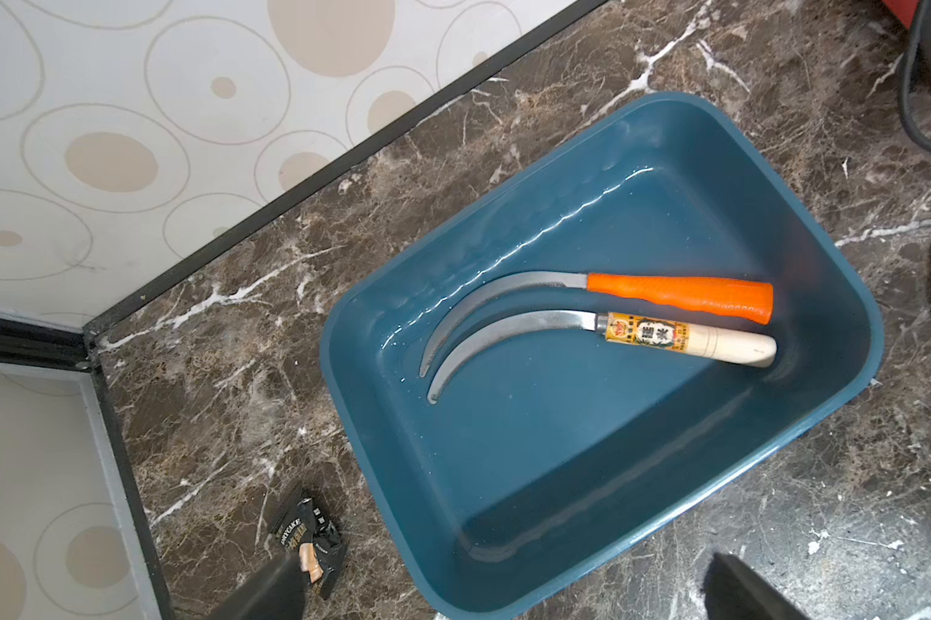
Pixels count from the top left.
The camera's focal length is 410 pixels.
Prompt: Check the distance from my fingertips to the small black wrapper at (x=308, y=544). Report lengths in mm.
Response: Straight-line range from the fingertips to the small black wrapper at (x=308, y=544): 310 mm.

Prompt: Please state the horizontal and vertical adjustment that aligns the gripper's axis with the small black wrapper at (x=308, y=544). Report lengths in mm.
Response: To center the small black wrapper at (x=308, y=544) on the tool axis, the gripper moves 163 mm to the left and 202 mm down.

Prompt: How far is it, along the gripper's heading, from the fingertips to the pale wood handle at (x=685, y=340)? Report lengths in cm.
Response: The approach-axis offset between the TCP and the pale wood handle at (x=685, y=340) is 22.3 cm.

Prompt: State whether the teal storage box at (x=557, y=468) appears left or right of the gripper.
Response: Aligning the TCP with the teal storage box at (x=557, y=468) requires a shift to the right.

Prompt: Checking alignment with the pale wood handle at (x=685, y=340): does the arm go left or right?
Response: To line up with the pale wood handle at (x=685, y=340), the gripper must shift right.

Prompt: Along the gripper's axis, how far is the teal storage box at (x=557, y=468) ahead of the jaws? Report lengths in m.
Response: Measured along the approach axis, the fingertips are short of the teal storage box at (x=557, y=468) by 0.195 m.

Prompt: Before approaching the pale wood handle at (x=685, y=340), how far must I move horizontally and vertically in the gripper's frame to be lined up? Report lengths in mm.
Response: Aligning the claw with the pale wood handle at (x=685, y=340) in the gripper frame takes 140 mm to the right and 54 mm down.

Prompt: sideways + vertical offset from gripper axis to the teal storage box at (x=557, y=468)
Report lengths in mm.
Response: The alignment correction needed for the teal storage box at (x=557, y=468) in the gripper frame is 43 mm to the right and 149 mm down.

